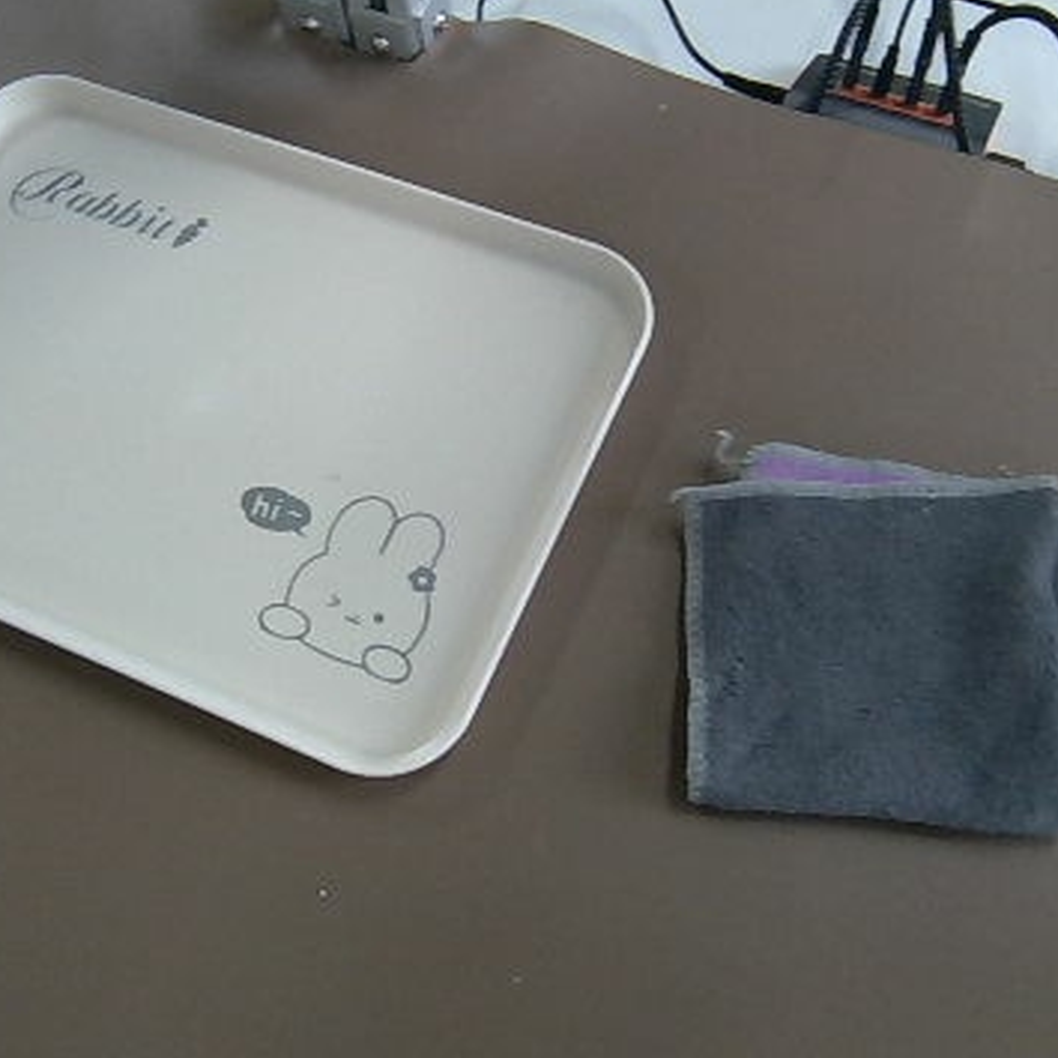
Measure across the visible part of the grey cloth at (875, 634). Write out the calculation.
Real span ≈ 12.4 cm
Opposite edges: (875, 464), (875, 817)
Apparent span = 817 − 464 = 353 px
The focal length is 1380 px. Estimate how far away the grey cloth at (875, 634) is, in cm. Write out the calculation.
Distance = focal length × real span ÷ apparent span = 1380 × 12.4 ÷ 353 = 48.5 cm
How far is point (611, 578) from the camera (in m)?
0.492
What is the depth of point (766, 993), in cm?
43.6
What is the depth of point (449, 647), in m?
0.487
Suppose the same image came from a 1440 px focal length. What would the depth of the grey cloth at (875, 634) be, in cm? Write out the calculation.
Distance = focal length × real span ÷ apparent span = 1440 × 12.4 ÷ 353 = 50.6 cm
